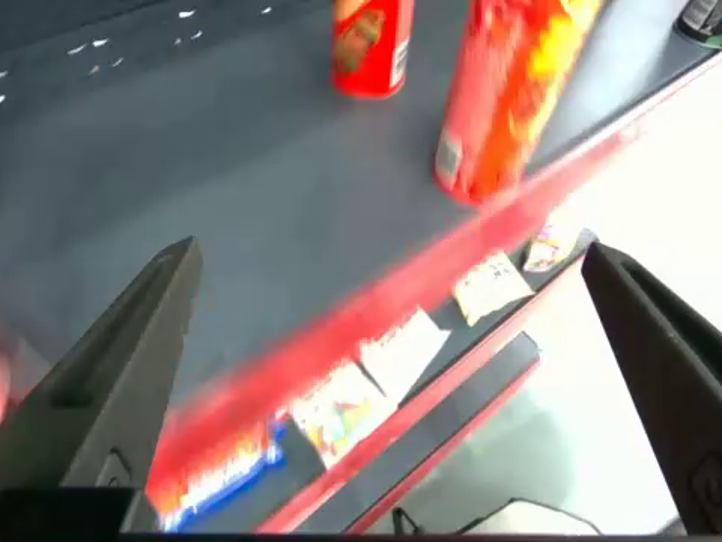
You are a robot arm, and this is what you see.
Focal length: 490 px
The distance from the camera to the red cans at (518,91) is 295 millimeters.
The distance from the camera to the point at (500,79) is 295 millimeters.
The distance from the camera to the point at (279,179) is 357 millimeters.
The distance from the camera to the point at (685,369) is 88 millimeters.
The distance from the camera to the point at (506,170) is 341 millimeters.
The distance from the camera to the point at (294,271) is 308 millimeters.
